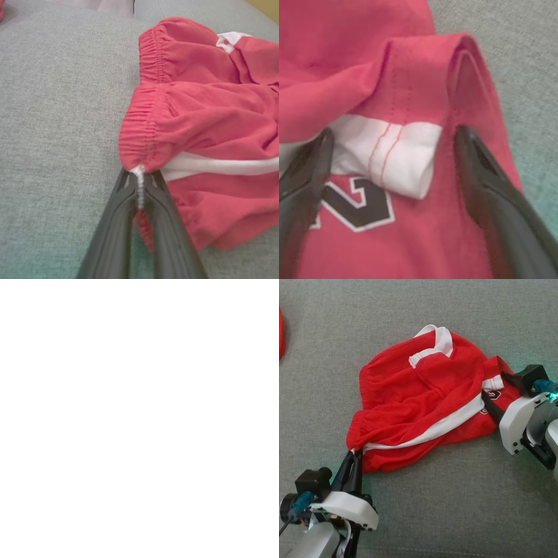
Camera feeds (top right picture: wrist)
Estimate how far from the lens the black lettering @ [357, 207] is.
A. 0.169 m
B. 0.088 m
B
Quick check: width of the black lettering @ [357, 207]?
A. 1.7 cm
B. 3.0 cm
A
